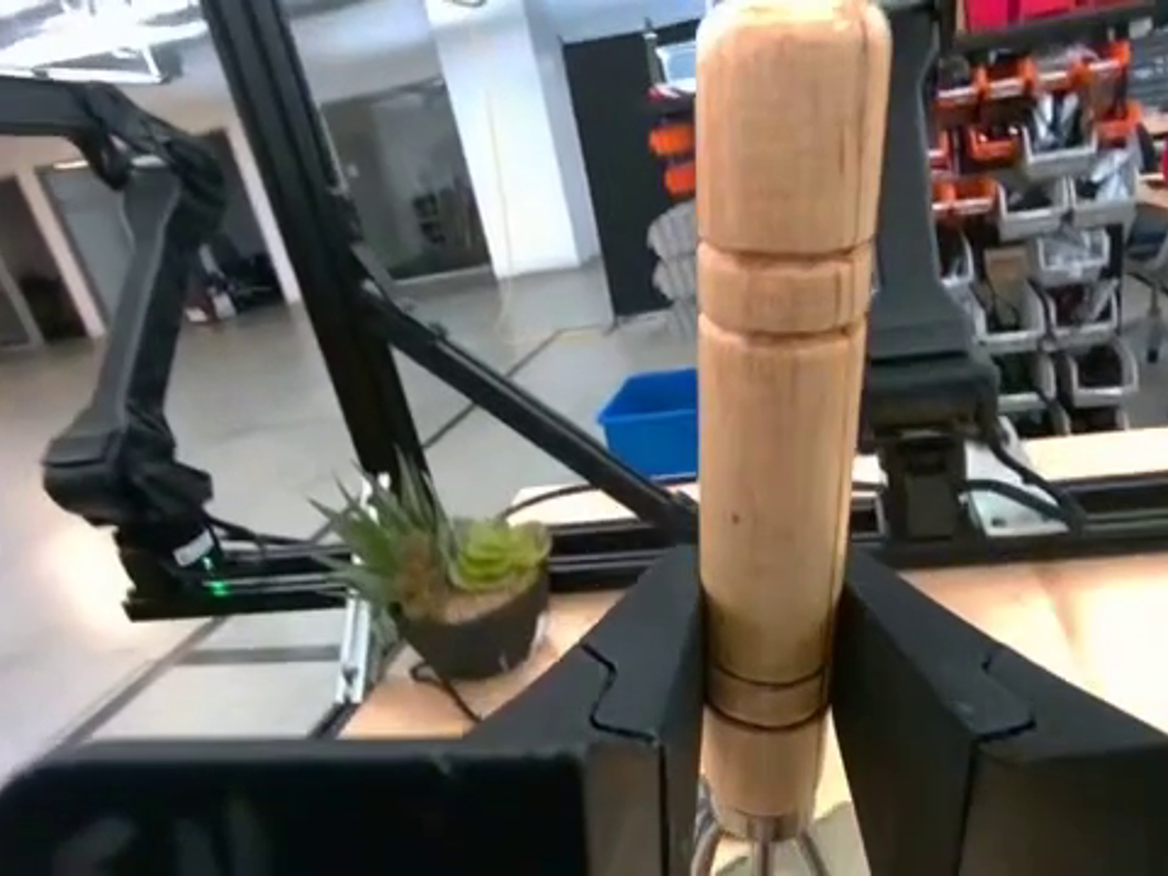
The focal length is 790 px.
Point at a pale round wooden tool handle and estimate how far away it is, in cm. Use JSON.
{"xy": [792, 52], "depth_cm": 6.5}
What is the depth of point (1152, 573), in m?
0.468
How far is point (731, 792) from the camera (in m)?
0.099
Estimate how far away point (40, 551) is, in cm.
339.6
